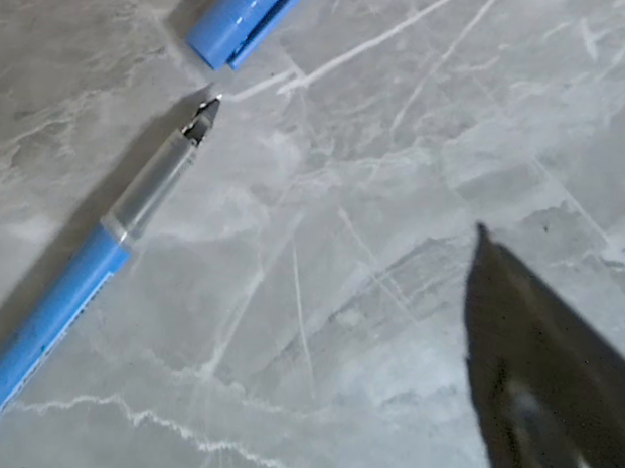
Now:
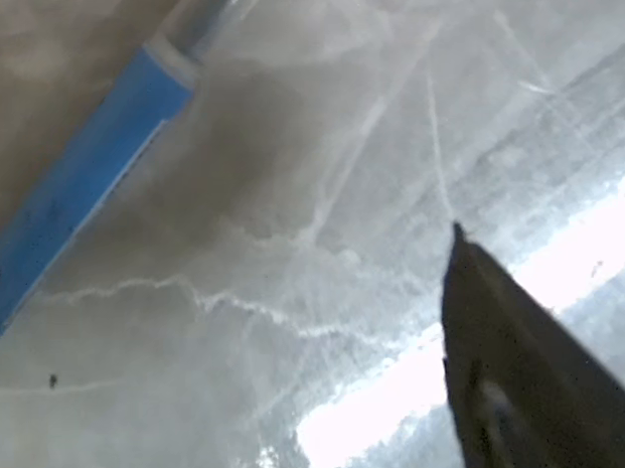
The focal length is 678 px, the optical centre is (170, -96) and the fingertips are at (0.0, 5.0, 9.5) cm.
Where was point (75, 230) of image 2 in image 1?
[46, 350]
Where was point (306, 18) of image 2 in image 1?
[211, 207]
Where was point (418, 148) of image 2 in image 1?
[286, 307]
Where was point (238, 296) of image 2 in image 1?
[157, 414]
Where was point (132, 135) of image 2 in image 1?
[89, 283]
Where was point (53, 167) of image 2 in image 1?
[36, 304]
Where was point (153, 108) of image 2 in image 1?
[104, 265]
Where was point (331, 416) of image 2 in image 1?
out of view
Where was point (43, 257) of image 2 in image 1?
[24, 367]
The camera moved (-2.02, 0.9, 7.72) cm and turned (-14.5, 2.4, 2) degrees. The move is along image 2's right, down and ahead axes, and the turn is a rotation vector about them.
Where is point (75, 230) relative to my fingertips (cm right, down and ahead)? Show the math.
Match in image 1: (46, 350)
Lens distortion: small, but non-square pixels can throw off triangulation
Estimated depth ≈ 11.7 cm
Right of the camera ≈ -1.6 cm
Down from the camera ≈ 5.3 cm
Offset = (right, down, depth) - fingertips = (-1.6, 5.3, 11.7) - (0.0, 5.0, 9.5) = (-1.6, 0.3, 2.2) cm
Would the fingertips close on that exact spot? no
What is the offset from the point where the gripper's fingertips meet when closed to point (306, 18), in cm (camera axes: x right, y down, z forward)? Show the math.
Match in image 1: (211, 207)
Lens distortion: small
With the camera's turn undone = (211, 207) rotated by (14.5, -2.4, -2) degrees = (187, 17)
Shift in x = 187 - 306 = -119 px
Pixels from centre = 187 - 170 = 17 px
Depth = (focal length × move right - pixels from centre × move ahead) / shift = (678 × (-2.02) - 17 × 7.72) / (-119) = (-1369.56 - 131.24) / (-119) = -1500.8 / (-119) = 12.6 cm
Right of the camera = (x - centre x) × depth / focal length = (306 - 170) × 12.6 / 678 = 2.5 cm
Down from the camera = (y - centre y) × depth / focal length = (18 - (-96)) × 12.6 / 678 = 2.1 cm
Offset = (right, down, depth) - fingertips = (2.5, 2.1, 12.6) - (0.0, 5.0, 9.5) = (2.5, -2.9, 3.1) cm
Would the fingertips close on that exact spot? no
